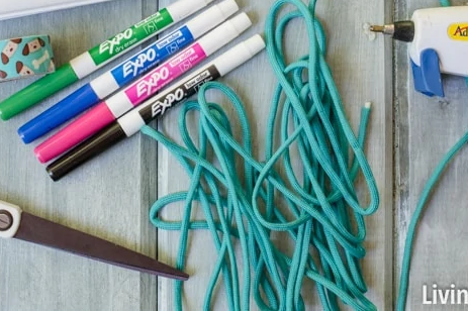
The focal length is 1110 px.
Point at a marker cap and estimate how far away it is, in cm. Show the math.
Location: (59, 113)
Edge pixels: (20, 136), (94, 91)
Size in pixels = √((94 − 20)² + (136 − 91)²) = 87 px
Physical size ≈ 4.8 cm
Depth = focal length × physical size / size in pixels = 1110 × 4.8 / 87 = 61.2 cm
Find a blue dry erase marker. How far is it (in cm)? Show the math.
Location: (125, 71)
Edge pixels: (22, 137), (235, 2)
Size in pixels = √((235 − 22)² + (137 − 2)²) = 252 px
Physical size ≈ 13.9 cm
Depth = focal length × physical size / size in pixels = 1110 × 13.9 / 252 = 61.2 cm
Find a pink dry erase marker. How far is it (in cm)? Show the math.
Location: (141, 90)
Edge pixels: (37, 159), (248, 17)
Size in pixels = √((248 − 37)² + (159 − 17)²) = 254 px
Physical size ≈ 13.9 cm
Depth = focal length × physical size / size in pixels = 1110 × 13.9 / 254 = 60.7 cm
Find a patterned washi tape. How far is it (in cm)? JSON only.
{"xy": [9, 60], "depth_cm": 58.9}
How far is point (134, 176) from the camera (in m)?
0.616
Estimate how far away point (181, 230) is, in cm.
60.7
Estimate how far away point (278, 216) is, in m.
0.604
